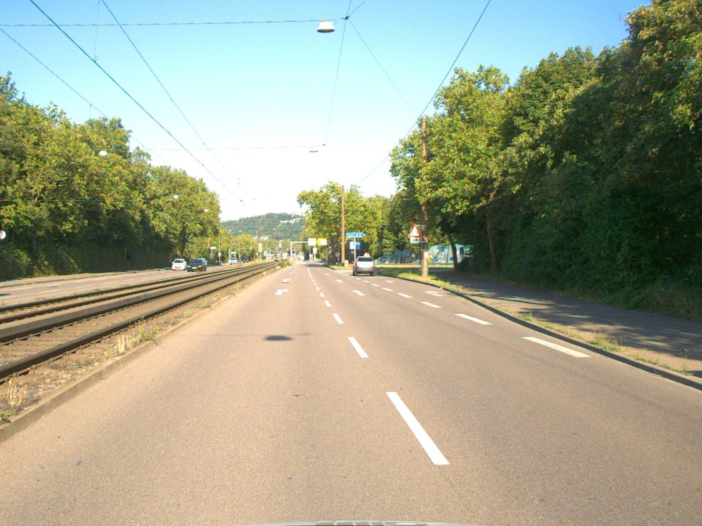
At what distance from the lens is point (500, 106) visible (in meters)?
53.4

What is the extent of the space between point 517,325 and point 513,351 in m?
4.67

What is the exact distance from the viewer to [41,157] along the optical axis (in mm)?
65343

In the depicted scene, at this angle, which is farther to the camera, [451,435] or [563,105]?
[563,105]

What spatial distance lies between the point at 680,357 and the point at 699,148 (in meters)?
13.3

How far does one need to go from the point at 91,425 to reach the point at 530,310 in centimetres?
1481

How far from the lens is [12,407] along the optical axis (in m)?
6.26

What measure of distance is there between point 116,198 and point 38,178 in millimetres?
15953

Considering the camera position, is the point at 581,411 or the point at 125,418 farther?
the point at 581,411

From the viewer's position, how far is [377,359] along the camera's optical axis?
10.6 metres

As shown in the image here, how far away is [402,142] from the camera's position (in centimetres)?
7789

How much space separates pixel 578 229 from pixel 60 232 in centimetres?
5841

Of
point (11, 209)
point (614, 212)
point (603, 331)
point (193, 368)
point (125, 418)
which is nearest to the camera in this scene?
point (125, 418)

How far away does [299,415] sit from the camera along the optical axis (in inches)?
270

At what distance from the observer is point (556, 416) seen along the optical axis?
6815 millimetres

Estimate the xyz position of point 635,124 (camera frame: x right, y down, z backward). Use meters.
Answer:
(9.36, -4.36, -23.54)

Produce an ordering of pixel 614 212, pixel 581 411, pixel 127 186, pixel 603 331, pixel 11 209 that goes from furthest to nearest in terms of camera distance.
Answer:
pixel 127 186 → pixel 11 209 → pixel 614 212 → pixel 603 331 → pixel 581 411

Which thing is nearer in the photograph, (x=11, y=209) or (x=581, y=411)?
(x=581, y=411)

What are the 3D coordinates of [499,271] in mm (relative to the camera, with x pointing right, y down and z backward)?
(10140, 593, -48739)

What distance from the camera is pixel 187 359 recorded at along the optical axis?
10.3 meters

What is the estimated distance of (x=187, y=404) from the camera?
722cm

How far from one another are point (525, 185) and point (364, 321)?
23.0 m

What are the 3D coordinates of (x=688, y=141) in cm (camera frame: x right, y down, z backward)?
(1008, -347, -2142)
